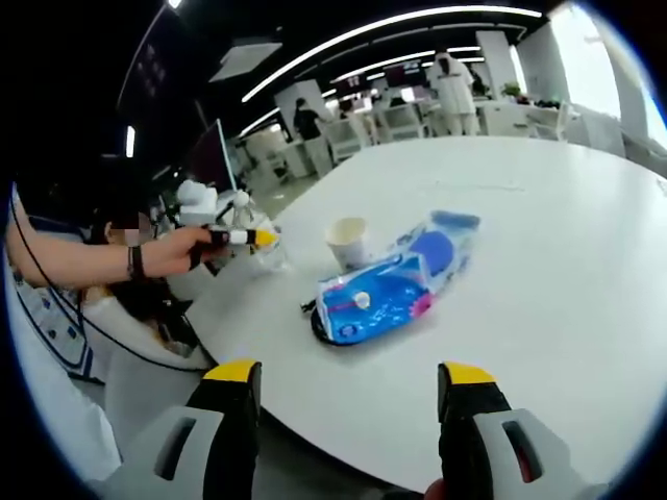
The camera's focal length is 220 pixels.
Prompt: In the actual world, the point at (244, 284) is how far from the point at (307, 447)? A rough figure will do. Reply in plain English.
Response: Best guess: 15 inches.

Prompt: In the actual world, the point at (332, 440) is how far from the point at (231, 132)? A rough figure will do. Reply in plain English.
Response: Best guess: 212 inches.

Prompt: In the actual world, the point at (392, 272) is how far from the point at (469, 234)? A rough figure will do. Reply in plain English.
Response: Best guess: 6 inches.

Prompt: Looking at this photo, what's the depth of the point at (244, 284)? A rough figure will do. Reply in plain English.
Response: It's roughly 18 inches from the lens.

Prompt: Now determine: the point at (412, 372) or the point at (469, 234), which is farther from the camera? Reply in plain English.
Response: The point at (469, 234) is the more distant one.

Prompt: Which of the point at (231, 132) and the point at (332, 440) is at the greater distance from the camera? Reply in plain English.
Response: The point at (231, 132).

